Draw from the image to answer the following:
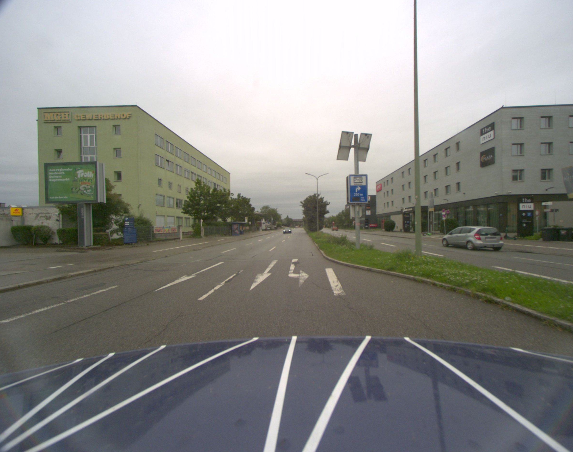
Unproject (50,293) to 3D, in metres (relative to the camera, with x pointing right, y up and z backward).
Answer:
(-6.95, -1.99, -6.74)

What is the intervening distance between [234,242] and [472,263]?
2172 centimetres

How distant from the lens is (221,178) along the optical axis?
63.4 m

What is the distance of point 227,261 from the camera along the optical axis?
37.6ft

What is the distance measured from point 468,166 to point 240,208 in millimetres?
36843

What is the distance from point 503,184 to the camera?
25.1 metres

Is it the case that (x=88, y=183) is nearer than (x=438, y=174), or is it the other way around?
(x=88, y=183)

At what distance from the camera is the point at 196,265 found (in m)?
10.7

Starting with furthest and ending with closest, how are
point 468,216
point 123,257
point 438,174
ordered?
point 438,174, point 468,216, point 123,257

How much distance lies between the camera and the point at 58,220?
60.8 feet

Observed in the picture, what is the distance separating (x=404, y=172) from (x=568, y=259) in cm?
4676

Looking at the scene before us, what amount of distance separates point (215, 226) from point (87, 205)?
1915 cm

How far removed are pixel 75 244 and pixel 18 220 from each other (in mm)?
5450

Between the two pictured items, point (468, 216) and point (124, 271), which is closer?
point (124, 271)

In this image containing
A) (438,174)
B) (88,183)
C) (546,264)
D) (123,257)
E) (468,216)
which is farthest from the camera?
(438,174)

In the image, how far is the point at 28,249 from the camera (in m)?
16.9

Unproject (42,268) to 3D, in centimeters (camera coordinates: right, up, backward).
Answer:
(-1073, -188, -1010)

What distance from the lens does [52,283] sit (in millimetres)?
7844

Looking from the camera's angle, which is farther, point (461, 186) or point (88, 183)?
point (461, 186)

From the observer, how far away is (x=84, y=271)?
9.53m

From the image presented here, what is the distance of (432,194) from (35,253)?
43.3 meters

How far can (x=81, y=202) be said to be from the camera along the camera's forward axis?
15418 mm

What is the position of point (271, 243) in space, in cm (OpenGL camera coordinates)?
(-147, -180, -2322)
